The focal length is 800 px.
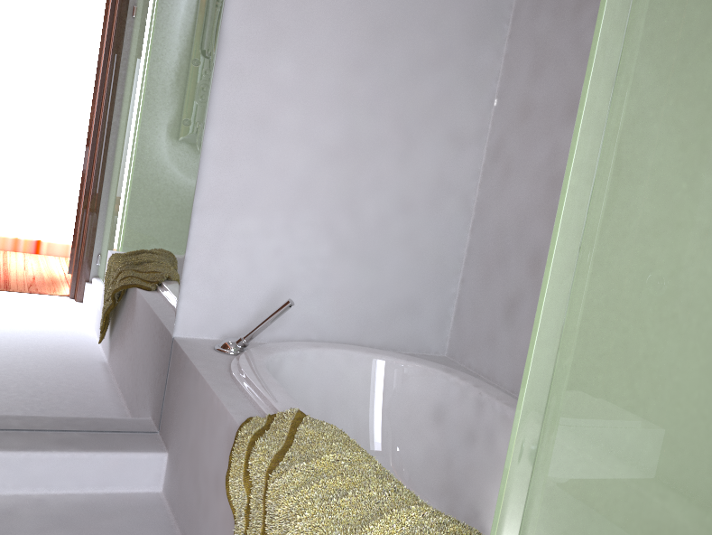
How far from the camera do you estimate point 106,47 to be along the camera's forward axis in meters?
2.38

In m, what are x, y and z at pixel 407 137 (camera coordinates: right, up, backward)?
(0.18, 0.46, -2.84)

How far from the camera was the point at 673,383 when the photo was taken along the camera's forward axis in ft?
2.69

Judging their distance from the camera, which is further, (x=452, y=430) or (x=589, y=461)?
(x=452, y=430)

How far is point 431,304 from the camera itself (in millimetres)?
3012

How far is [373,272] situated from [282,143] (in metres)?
0.57

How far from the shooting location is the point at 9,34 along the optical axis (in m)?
2.27

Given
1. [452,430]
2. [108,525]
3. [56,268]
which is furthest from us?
[452,430]

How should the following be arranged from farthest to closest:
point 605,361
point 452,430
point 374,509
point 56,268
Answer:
1. point 452,430
2. point 56,268
3. point 374,509
4. point 605,361

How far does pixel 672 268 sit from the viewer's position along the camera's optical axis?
33.0 inches

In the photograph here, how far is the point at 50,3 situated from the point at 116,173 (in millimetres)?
508

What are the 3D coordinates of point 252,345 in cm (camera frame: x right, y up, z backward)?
(-35, -26, -271)

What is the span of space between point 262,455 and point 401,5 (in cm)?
170

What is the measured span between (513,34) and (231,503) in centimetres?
199

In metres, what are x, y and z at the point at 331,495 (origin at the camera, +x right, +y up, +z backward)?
(-0.05, -0.43, -1.50)

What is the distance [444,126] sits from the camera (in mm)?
2894

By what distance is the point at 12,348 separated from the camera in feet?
7.98

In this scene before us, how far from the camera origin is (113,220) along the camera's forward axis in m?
2.48

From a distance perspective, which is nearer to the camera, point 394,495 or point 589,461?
point 589,461

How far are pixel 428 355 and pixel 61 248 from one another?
136 cm

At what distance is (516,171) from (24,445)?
1805mm

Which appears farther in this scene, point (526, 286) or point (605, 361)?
point (526, 286)

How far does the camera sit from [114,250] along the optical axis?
2495mm
